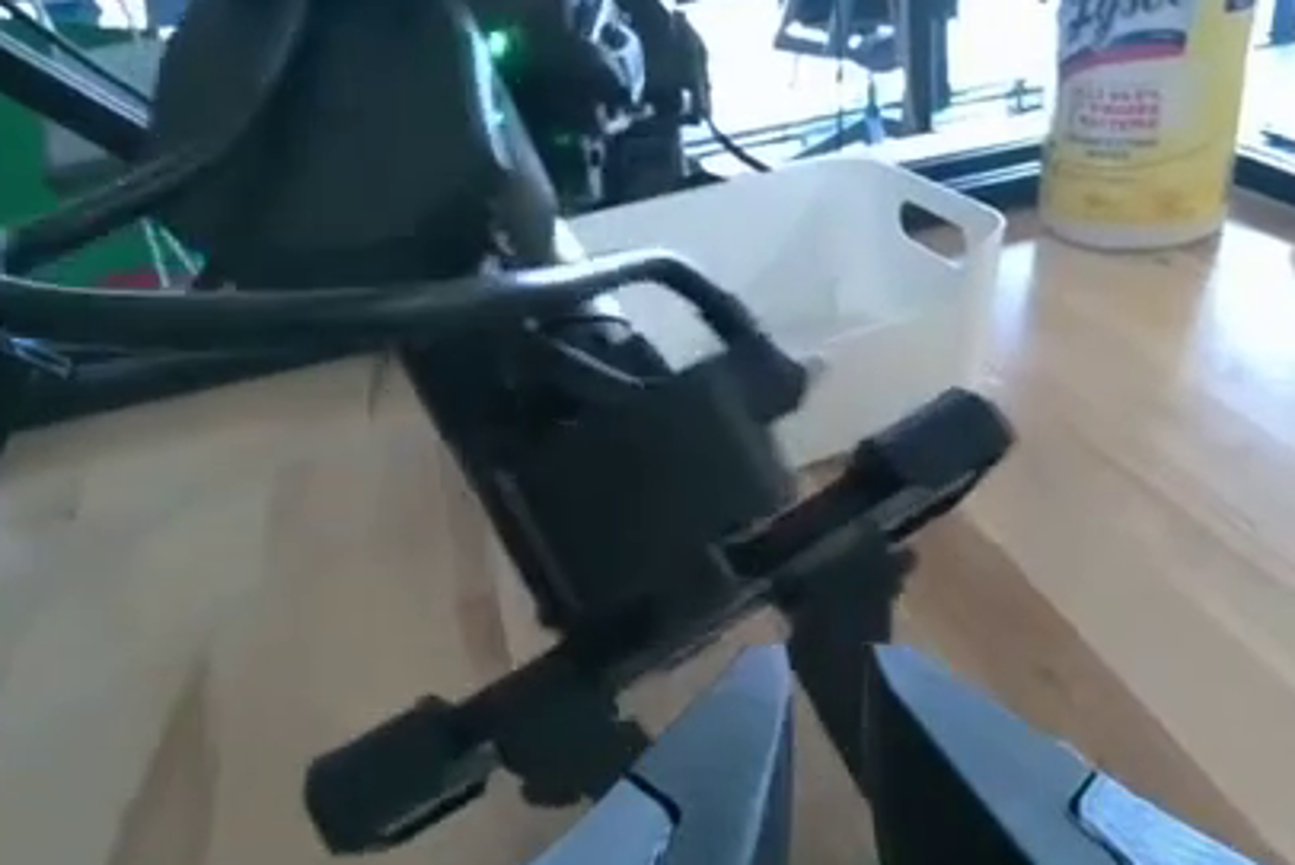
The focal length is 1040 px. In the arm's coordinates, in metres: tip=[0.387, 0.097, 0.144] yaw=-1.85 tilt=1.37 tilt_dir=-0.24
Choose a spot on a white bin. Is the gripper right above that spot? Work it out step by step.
White bin: at (837, 269)
Where the gripper would land: below the image
Offset right in the image ≈ 0.018 m
Offset up in the image ≈ 0.431 m
Image right, in the arm's axes = (cos(yaw), sin(yaw)) = (cos(-1.85), sin(-1.85)) = (-0.276, -0.961)
Image up, in the arm's axes = (-sin(yaw), cos(yaw)) = (0.961, -0.276)
Move = offset right · image right + offset up · image up = 0.018 · (-0.276, -0.961) + 0.431 · (0.961, -0.276) = (0.409, -0.136) m
New position = tip + move = (0.387, 0.097) + (0.409, -0.136) = (0.796, -0.039) m
Length of the move = √(0.409² + (-0.136)²) = 0.431 m
Lined up (within 0.02 m)? 0.431 ≥ 0.02, so no
